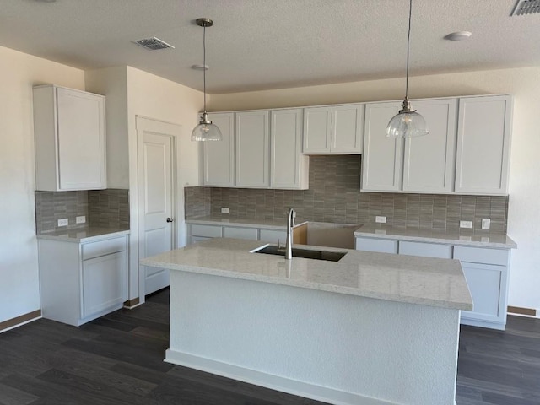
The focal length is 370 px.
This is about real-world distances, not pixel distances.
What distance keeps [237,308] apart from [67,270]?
2.05 metres

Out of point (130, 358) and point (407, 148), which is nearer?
point (130, 358)

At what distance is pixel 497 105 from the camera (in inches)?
151

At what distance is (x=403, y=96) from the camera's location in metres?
4.43

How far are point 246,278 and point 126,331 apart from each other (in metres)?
1.91

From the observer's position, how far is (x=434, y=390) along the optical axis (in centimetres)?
230

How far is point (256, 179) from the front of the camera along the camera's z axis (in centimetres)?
502

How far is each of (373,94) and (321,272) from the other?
2944 mm

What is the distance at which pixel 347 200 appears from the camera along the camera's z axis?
486cm

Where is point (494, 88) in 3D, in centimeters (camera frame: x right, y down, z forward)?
(249, -127, 408)

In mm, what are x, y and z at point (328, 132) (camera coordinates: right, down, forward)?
(727, -874, 4543)

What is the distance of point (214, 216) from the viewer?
5.58 metres

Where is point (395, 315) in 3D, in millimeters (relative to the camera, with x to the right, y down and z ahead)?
(810, 734, 2369)

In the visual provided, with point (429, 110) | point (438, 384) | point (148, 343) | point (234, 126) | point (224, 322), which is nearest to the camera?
point (438, 384)

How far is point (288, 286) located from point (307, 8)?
6.55 feet

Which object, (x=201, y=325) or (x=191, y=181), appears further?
(x=191, y=181)

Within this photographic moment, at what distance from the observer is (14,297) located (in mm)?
3684

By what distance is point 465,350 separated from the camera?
3322 mm

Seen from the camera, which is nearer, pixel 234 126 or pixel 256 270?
pixel 256 270

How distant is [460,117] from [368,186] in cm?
121

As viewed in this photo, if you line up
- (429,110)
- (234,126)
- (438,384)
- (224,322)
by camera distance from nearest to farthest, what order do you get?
(438,384), (224,322), (429,110), (234,126)

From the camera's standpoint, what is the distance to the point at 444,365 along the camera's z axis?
2270 mm

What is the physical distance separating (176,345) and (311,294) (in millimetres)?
1291
